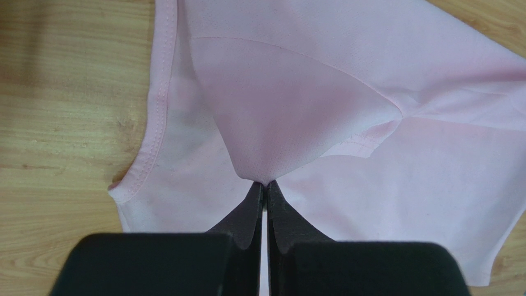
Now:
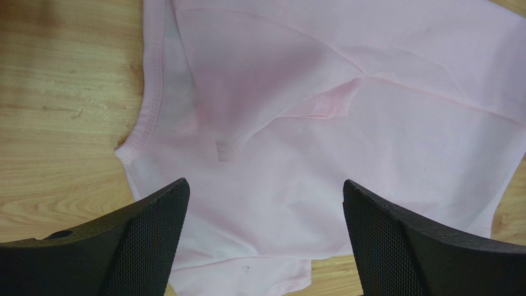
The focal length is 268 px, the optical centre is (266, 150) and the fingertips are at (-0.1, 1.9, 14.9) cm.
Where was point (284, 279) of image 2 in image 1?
out of view
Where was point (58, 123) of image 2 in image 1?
[39, 180]
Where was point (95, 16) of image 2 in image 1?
[81, 75]
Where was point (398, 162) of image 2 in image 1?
[402, 206]
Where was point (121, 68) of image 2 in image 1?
[108, 126]
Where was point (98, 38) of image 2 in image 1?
[85, 97]
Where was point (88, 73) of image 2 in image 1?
[72, 131]
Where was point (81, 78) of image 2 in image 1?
[64, 136]
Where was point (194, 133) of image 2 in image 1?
[194, 173]
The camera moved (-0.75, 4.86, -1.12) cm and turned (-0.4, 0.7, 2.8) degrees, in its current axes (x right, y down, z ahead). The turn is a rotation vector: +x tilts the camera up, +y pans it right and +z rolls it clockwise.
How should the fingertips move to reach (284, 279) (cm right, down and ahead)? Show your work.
Match in image 1: out of view, so can't triangulate
Depth by eye ≈ 34.2 cm
Right of the camera ≈ 2.4 cm
Down from the camera ≈ 16.6 cm
From the fingertips = (right, down, depth) − fingertips = (2.4, 16.6, 34.2) − (-0.1, 1.9, 14.9) = (2.5, 14.7, 19.3) cm
Between the fingers? no
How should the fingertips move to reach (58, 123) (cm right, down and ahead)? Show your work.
Match in image 1: (39, 180)
Lens distortion: small
Corrected for the turn = (39, 180) rotated by (0.4, -0.7, -2.8) degrees = (35, 190)
Shift in y = 190 − 123 = 67 px
Pixels from centre = 190 − 150 = 40 px
Depth = (focal length × move down − pixels from centre × move ahead) ÷ shift = (268 × 4.86 − 40 × (-1.12)) ÷ 67 = (1302.48 − (-44.8)) ÷ 67 = 1347.28 ÷ 67 = 20.1 cm
Right of the camera ≈ -15.8 cm
Down from the camera ≈ -2.1 cm
From the fingertips = (right, down, depth) − fingertips = (-15.8, -2.1, 20.1) − (-0.1, 1.9, 14.9) = (-15.7, -4.0, 5.2) cm
Between the fingers? no
